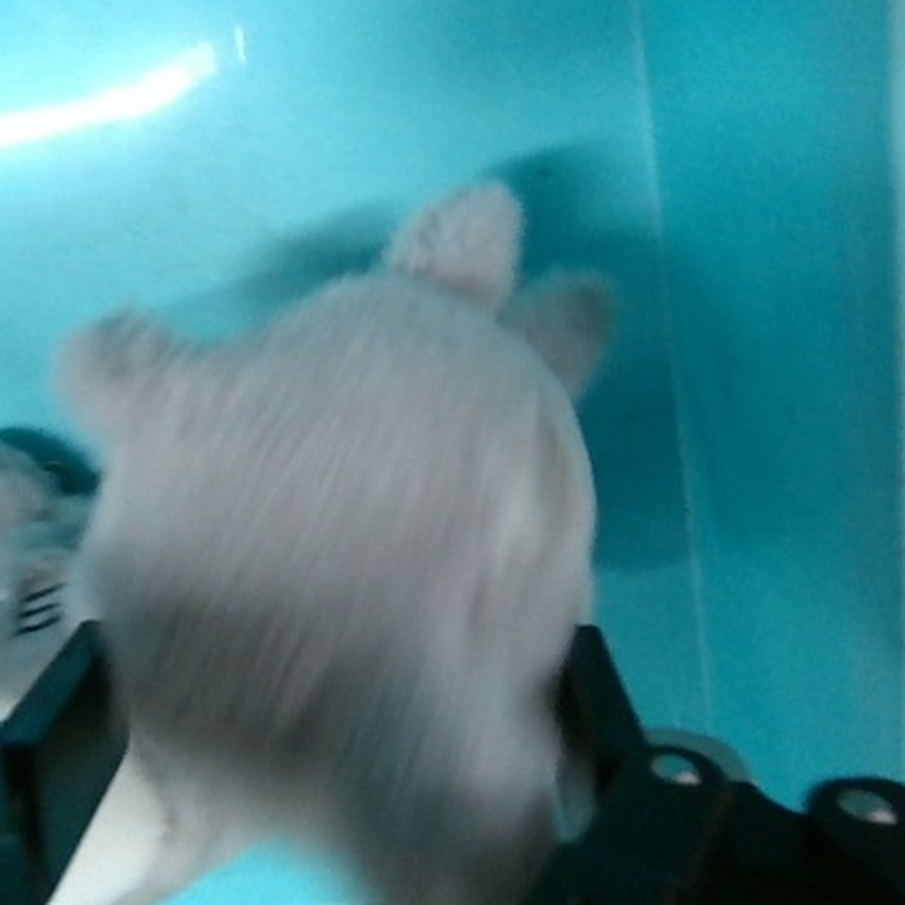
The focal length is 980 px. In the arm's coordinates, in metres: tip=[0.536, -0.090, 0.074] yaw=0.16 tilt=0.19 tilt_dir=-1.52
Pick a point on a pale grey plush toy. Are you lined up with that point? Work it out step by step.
Pale grey plush toy: at (342, 522)
Going straight down, the gripper lands at: (338, 698)
Error right in the image: about 0.003 m
Error up in the image: about 0.038 m
Image right, in the arm's axes = (cos(yaw), sin(yaw)) = (cos(0.16), sin(0.16)) = (0.987, 0.159)
Image up, in the arm's axes = (-sin(yaw), cos(yaw)) = (-0.159, 0.987)
Move = error right * image right + error up * image up = 0.003 * (0.987, 0.159) + 0.038 * (-0.159, 0.987) = (-0.003, 0.038) m
Target = tip + move = (0.536, -0.090) + (-0.003, 0.038) = (0.533, -0.052) m
Distance to move = sqrt((-0.003)^2 + 0.038^2) = 0.038 m
Lined up (within 0.02 m)? 0.038 >= 0.02, so no
